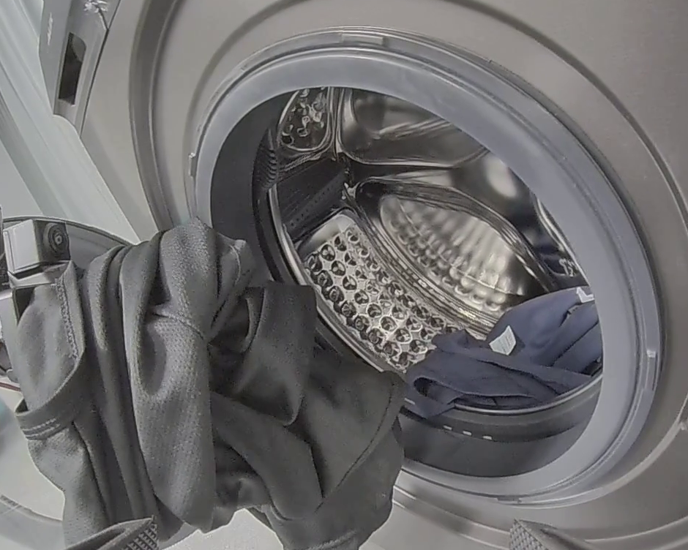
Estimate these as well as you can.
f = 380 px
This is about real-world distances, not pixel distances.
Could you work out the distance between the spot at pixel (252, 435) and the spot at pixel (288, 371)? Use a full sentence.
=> distance from the spot at pixel (252, 435) to the spot at pixel (288, 371) is roughly 1.4 inches
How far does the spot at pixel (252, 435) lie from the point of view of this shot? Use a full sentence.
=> The camera depth at the spot at pixel (252, 435) is 6.6 inches.
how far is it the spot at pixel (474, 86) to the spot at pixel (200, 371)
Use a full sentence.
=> Taking depth into account, the spot at pixel (474, 86) and the spot at pixel (200, 371) are 5.6 inches apart.
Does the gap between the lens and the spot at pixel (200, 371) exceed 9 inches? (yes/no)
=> No.
